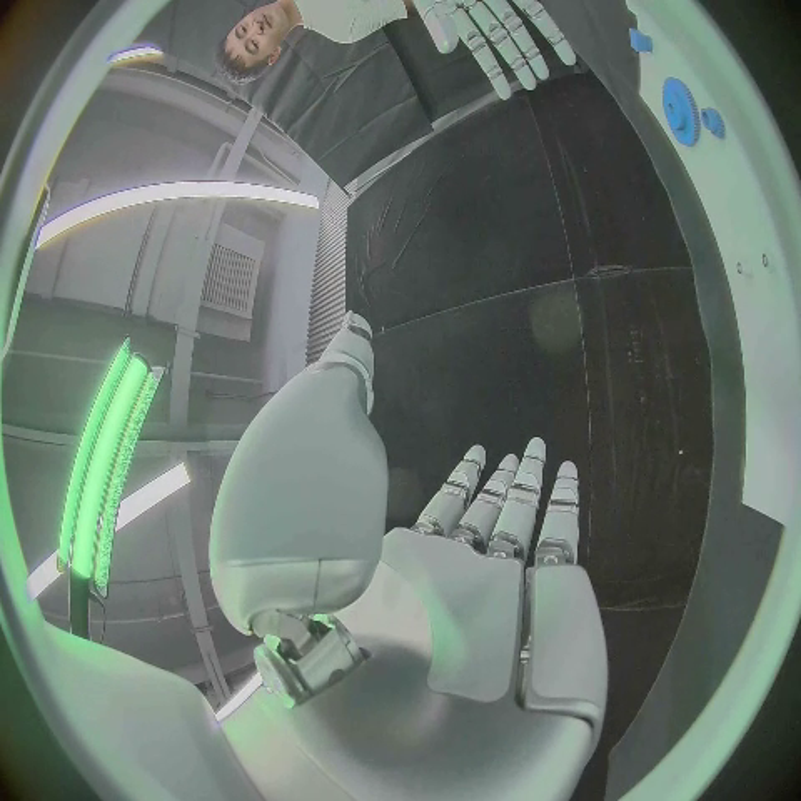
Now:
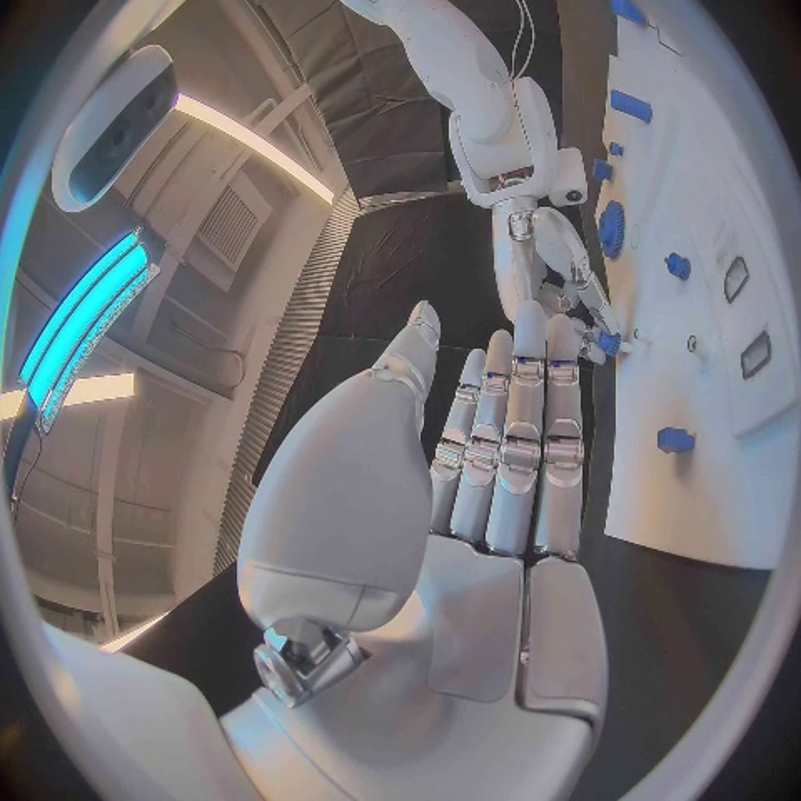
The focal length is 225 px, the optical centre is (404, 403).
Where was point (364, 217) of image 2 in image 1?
[356, 203]
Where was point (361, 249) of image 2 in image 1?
[364, 236]
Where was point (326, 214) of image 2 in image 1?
[317, 220]
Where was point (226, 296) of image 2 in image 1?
[249, 344]
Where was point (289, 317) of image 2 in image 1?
[314, 337]
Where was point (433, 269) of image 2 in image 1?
[446, 222]
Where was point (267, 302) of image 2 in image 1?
[289, 332]
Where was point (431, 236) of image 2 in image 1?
[432, 187]
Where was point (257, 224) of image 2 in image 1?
[256, 264]
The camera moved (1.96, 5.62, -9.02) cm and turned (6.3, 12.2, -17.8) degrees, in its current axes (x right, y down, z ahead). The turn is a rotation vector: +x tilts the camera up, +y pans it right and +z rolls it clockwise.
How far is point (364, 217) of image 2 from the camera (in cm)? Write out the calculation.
In image 1: (356, 203)
Lens distortion: too large to triangulate
Depth ≈ 130.5 cm
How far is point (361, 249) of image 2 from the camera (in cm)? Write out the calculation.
In image 1: (364, 236)
Lens distortion: too large to triangulate
Depth ≈ 121.7 cm
